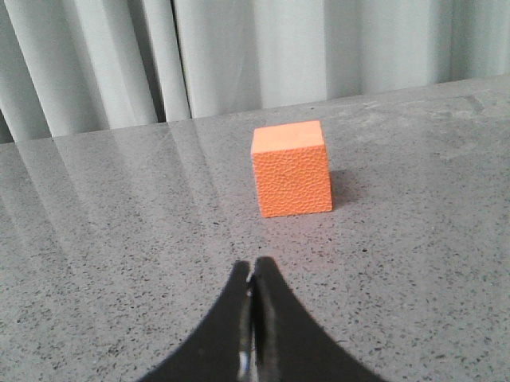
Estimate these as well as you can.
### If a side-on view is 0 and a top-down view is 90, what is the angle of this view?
26 degrees

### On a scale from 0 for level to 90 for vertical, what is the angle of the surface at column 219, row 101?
87 degrees

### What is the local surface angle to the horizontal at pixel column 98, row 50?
88 degrees

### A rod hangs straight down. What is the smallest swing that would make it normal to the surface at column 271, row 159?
90 degrees

